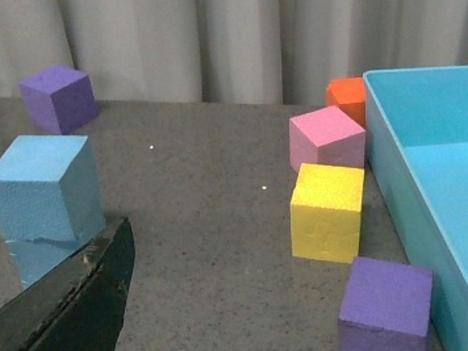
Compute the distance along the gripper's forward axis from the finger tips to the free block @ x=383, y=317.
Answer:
About 15.3 cm
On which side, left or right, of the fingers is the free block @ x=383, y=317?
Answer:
Right
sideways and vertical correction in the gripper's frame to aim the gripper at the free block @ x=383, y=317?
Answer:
Right: 4.9 cm, then down: 21.6 cm
